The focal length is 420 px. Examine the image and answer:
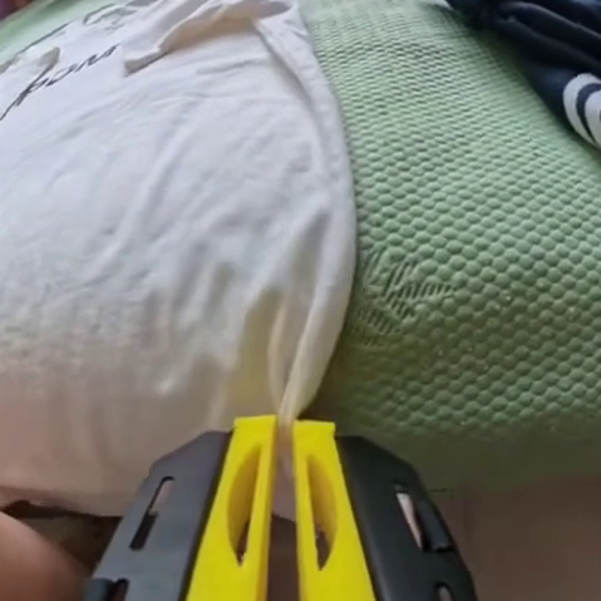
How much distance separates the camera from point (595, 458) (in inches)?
6.45

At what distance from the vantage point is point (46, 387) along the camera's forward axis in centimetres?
18.7

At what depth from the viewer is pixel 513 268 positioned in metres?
0.17

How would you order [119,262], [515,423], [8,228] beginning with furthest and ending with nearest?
[8,228]
[119,262]
[515,423]

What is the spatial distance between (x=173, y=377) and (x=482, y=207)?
155 mm

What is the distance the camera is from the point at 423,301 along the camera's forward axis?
167 mm

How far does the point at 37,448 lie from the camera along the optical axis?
0.20 m

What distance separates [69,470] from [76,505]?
0.04 m

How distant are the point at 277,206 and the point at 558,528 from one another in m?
0.55

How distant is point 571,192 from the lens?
0.18 meters

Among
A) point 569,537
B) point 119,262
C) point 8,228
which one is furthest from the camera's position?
point 569,537

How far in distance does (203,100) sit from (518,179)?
18.5cm

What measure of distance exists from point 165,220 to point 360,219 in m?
0.09

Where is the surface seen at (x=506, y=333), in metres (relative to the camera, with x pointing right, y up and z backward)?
(0.085, -0.010, -0.163)

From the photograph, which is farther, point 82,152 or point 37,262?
point 82,152

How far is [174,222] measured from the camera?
0.19m

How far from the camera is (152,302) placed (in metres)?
0.18

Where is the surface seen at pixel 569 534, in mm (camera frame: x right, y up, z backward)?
(371, -284, -427)

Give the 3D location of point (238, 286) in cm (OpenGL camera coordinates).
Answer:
(-2.5, 0.6, -17.3)

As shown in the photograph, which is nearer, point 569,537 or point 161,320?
point 161,320

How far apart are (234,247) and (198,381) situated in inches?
2.30

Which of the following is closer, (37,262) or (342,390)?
(342,390)

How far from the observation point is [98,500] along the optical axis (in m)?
0.21
